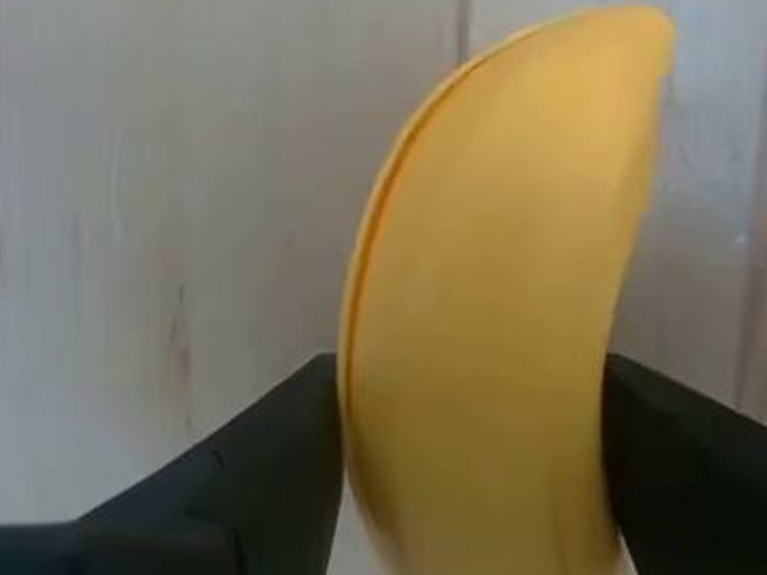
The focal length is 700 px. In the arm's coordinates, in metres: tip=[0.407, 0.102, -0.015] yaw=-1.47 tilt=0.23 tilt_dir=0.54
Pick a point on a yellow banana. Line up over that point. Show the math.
Yellow banana: pixel (498, 255)
Going straight down, the gripper lands at: (471, 376)
Error right in the picture: about 0.003 m
Error up in the picture: about 0.022 m
Picture right, in the arm's axes = (cos(yaw), sin(yaw)) = (cos(-1.47), sin(-1.47)) = (0.101, -0.995)
Picture up, in the arm's axes = (-sin(yaw), cos(yaw)) = (0.995, 0.101)
Move = error right * picture right + error up * picture up = 0.003 * (0.101, -0.995) + 0.022 * (0.995, 0.101) = (0.022, -0.001) m
Target = tip + move = (0.407, 0.102) + (0.022, -0.001) = (0.429, 0.101) m
Length of the move = sqrt(0.022^2 + (-0.001)^2) = 0.022 m
Lined up before the move (within 0.02 m)? 0.022 >= 0.02, so no
